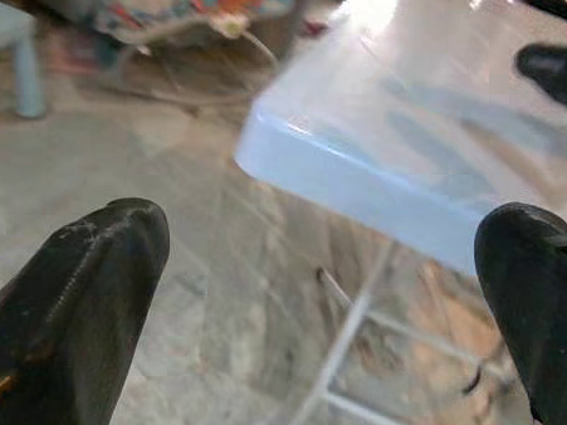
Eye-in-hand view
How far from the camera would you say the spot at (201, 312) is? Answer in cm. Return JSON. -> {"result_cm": 110.4}
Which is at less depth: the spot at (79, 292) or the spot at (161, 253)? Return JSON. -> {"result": "spot at (79, 292)"}
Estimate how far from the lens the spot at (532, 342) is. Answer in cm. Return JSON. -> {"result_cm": 8.2}
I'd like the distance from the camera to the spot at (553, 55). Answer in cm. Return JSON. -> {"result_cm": 25.7}
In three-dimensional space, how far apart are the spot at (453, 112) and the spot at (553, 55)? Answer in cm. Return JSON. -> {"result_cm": 15.0}
